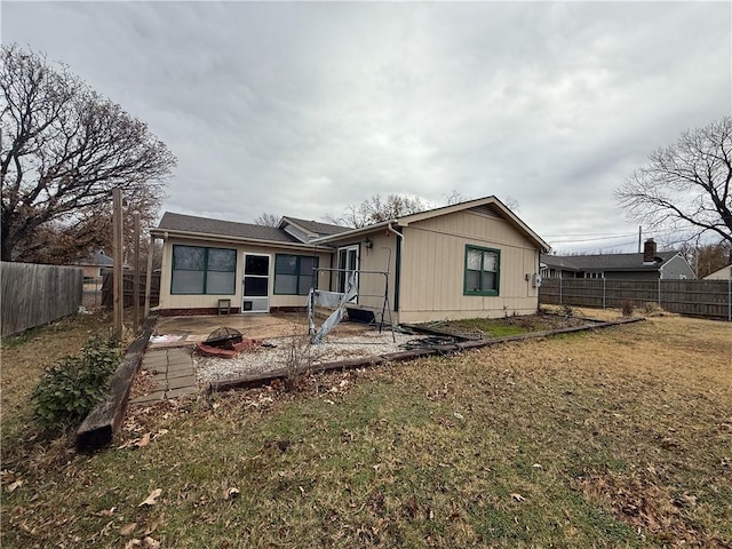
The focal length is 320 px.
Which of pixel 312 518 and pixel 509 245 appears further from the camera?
pixel 509 245

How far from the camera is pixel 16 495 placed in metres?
1.96

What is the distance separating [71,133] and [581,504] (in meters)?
19.8

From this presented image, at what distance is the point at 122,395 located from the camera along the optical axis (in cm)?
296

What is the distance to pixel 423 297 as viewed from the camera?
8320 millimetres

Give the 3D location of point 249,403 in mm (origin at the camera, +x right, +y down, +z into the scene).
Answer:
(-1214, 1346, 3299)

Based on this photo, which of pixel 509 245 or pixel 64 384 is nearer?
pixel 64 384

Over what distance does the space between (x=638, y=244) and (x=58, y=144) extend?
47.6m

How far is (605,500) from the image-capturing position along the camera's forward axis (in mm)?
1977

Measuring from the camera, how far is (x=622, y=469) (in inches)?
90.8

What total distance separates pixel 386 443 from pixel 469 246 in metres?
7.55

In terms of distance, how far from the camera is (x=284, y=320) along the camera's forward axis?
29.5 feet

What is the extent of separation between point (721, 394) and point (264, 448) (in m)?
5.28

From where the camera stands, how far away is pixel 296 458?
7.75 feet

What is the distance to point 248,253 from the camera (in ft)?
34.3

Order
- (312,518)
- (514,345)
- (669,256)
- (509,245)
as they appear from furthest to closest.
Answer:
(669,256), (509,245), (514,345), (312,518)

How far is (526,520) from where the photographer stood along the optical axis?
5.90 feet

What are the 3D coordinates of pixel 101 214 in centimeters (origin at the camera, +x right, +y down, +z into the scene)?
(-1211, -275, 1442)

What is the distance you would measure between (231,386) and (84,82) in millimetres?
17212

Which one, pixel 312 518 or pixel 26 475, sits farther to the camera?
pixel 26 475

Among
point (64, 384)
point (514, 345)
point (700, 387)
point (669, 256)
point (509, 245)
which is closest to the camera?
point (64, 384)

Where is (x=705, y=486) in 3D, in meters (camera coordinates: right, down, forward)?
(2.28, 1.43, 2.12)

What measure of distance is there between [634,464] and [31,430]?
4910 millimetres
